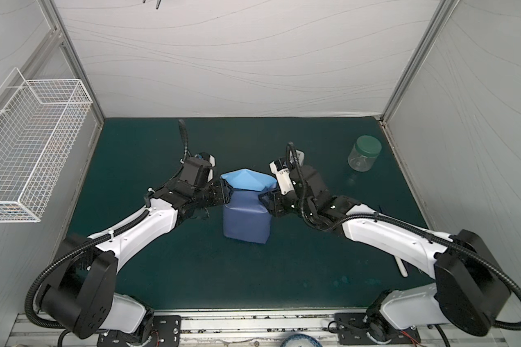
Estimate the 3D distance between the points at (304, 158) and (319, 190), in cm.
41.5
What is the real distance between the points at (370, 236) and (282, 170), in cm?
26.6
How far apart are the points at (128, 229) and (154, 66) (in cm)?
71.4
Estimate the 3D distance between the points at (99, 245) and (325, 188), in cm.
46.7
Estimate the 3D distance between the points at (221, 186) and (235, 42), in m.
0.514
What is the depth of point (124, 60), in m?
1.054
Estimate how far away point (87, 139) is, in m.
1.202
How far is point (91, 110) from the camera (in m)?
1.203
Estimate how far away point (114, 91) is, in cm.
116.7
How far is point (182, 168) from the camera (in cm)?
69.0
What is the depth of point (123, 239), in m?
0.490
